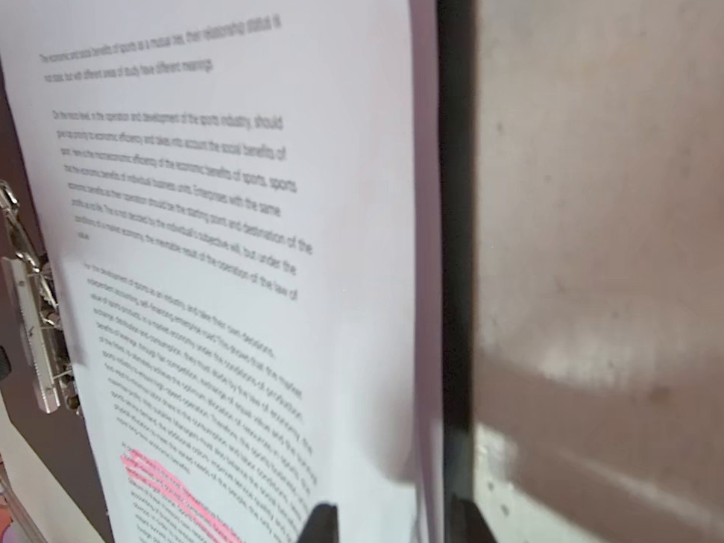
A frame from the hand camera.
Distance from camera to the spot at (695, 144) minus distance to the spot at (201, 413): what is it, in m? -0.122 metres
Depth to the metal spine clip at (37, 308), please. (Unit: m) 0.255 metres
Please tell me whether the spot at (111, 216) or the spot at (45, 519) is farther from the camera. the spot at (45, 519)
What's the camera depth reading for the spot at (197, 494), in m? 0.208 metres
